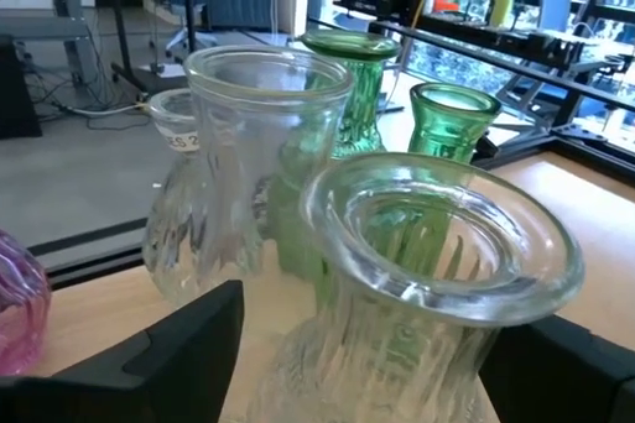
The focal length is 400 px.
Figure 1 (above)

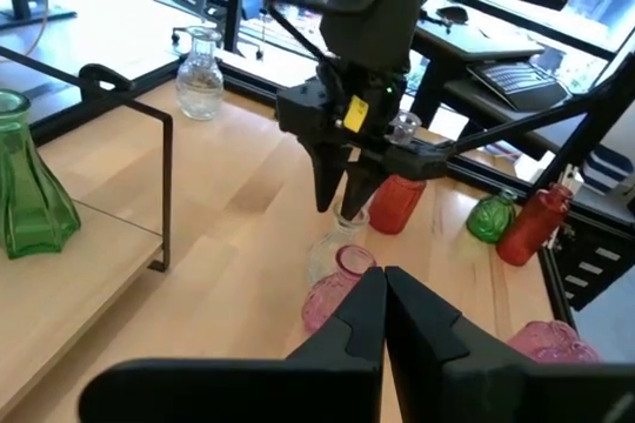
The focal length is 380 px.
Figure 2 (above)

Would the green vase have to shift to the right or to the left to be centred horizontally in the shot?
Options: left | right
right
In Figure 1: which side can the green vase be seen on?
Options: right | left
right
